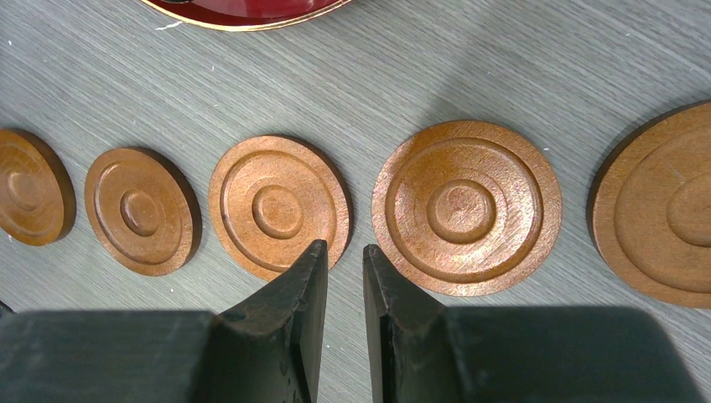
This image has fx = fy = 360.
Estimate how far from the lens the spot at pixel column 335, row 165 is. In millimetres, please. around 243 mm
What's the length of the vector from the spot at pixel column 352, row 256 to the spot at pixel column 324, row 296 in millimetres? around 128 mm
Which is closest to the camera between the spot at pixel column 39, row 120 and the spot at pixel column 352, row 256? the spot at pixel column 352, row 256
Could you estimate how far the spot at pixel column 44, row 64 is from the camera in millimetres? around 289 mm
